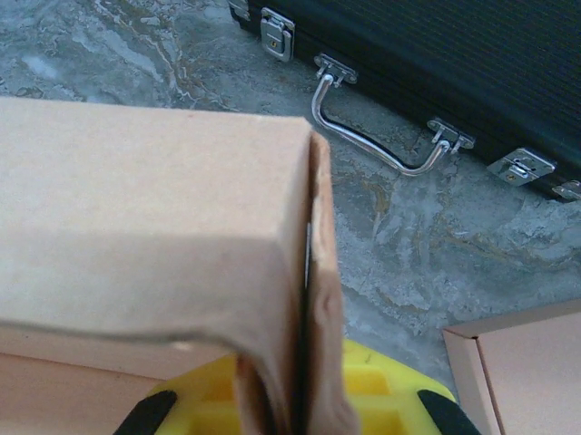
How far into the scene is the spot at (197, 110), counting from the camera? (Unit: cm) The spot at (197, 110) sits 28.2 cm from the camera.
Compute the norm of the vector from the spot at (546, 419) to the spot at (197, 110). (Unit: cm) The 3D distance between the spot at (546, 419) and the spot at (197, 110) comes to 31.1 cm.
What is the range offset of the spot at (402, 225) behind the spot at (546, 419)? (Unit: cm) Seen from the camera, the spot at (402, 225) lies further off than the spot at (546, 419) by about 6.4 cm.
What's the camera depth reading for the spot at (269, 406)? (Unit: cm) The camera is separated from the spot at (269, 406) by 5.9 cm.
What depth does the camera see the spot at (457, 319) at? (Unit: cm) The scene depth at the spot at (457, 319) is 25.4 cm.
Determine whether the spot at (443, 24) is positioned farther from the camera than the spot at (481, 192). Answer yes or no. No.
